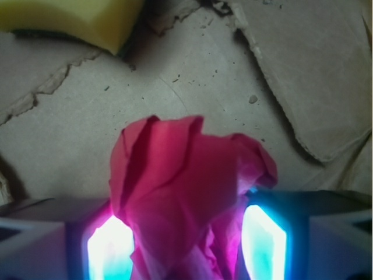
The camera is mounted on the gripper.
- How far from the camera would you say point (59, 65) is (m)? A rough figure will do.
- Looks like 0.07 metres.
- How long would a straight line from the brown paper bag located at (280, 87) to point (157, 86) be (m)? A rough figure will do.
- It's about 0.05 metres.
- How far is the brown paper bag located at (280, 87) from me, looking through this camera (m)? A rough figure will do.
- Its depth is about 0.07 metres.
- What distance separates point (367, 105) from the camera (m)? A rough figure will do.
- About 0.07 metres.
- is point (183, 23) closer than 0.05 metres to the camera
True or false?
- false
- How much is the distance from point (367, 105) to point (256, 67) (m)? A rough figure will do.
- 0.05 metres
- Where along the depth axis is point (157, 86), counting from the camera (m)? A rough figure will do.
- About 0.07 metres from the camera.
- Quick one: depth of point (338, 159) (m)? A rough figure will do.
- Around 0.07 metres.
